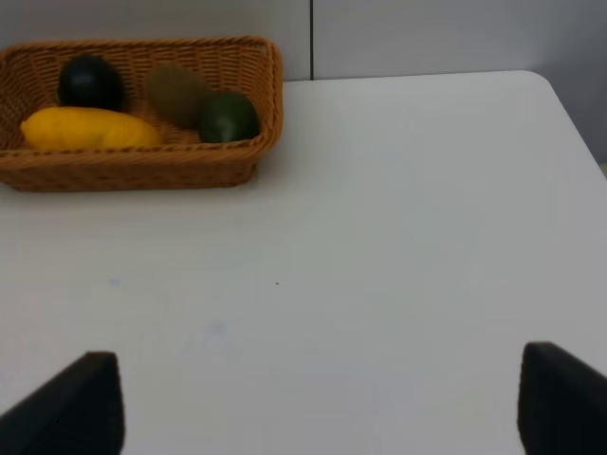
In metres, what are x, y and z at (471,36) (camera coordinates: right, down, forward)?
(0.178, -0.205, 0.609)

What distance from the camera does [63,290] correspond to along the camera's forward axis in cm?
44.1

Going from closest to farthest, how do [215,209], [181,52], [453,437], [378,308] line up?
[453,437] → [378,308] → [215,209] → [181,52]

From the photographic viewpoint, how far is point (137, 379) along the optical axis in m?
0.39

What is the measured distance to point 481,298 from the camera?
422mm

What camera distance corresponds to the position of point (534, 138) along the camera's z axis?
55.0 centimetres

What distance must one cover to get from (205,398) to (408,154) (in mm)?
296

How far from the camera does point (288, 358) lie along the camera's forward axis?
39.2cm

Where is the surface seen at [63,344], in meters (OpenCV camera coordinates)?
(-0.169, 0.080, 0.407)

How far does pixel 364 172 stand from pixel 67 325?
0.915 ft

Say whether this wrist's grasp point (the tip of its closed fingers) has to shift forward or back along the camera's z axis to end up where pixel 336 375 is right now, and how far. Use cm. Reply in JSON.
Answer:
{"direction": "forward", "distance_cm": 26.1}

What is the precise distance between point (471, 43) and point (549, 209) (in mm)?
227

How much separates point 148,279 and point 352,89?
1.026ft

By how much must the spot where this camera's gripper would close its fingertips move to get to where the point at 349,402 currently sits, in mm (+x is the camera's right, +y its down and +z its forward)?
(25, 79, 248)

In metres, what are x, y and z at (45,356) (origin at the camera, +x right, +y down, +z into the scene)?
(-0.178, 0.087, 0.400)

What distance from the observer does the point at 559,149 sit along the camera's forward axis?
53.8cm

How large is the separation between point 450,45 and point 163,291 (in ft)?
1.31

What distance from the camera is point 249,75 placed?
0.60 meters

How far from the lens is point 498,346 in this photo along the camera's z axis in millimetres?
393

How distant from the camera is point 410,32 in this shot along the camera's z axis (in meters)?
0.60

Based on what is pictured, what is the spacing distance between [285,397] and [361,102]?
1.130 ft

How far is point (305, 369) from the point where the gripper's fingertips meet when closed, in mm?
273

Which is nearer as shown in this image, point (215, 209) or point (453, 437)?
point (453, 437)

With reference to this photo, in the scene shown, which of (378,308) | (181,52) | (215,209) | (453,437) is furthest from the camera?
(181,52)

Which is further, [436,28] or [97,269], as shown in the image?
[436,28]

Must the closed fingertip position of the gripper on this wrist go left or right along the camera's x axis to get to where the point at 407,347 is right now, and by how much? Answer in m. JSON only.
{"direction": "right", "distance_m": 0.067}

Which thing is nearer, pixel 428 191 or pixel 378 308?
pixel 378 308
